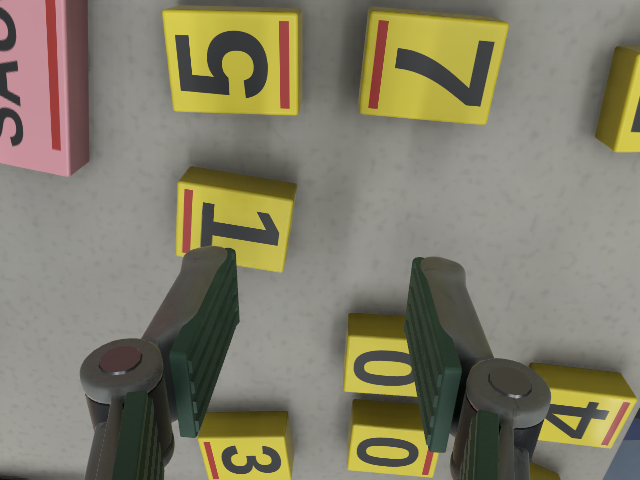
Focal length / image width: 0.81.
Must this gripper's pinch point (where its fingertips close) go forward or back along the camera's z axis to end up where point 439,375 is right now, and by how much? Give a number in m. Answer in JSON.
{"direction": "back", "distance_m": 0.032}

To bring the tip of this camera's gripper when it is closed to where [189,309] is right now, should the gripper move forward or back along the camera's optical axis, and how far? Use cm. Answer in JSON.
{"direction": "back", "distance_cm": 2.0}

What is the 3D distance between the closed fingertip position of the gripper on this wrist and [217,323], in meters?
0.03

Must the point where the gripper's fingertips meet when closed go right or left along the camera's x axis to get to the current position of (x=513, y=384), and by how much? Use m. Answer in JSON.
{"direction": "right", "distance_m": 0.036}

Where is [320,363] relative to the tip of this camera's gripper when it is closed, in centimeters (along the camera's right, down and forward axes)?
(0.0, 3.5, 9.7)

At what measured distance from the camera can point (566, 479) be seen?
0.26 metres

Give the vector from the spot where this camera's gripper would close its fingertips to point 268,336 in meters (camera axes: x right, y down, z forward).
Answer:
(-0.022, 0.022, 0.092)

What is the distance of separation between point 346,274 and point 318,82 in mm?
76

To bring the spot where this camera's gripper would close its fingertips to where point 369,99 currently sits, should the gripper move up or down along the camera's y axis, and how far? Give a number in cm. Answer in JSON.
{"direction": "up", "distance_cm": 6.3}

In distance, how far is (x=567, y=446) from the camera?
9.78 inches

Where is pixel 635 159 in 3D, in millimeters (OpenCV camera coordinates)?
(109, -28, 181)

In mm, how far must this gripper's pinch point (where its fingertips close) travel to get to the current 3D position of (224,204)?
64

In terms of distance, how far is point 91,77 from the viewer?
7.00 inches

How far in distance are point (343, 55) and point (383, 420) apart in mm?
153

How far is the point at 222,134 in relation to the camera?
0.607 ft

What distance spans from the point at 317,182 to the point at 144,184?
65 millimetres

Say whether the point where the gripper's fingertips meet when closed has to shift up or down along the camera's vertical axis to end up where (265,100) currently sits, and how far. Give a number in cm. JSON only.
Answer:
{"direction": "up", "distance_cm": 6.3}

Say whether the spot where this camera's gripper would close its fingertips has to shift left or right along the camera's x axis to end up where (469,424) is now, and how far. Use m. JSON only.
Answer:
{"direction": "right", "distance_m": 0.028}

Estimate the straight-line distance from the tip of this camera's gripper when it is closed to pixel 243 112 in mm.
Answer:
71

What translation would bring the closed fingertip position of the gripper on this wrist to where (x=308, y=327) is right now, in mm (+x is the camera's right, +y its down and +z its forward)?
(-5, 17, 88)
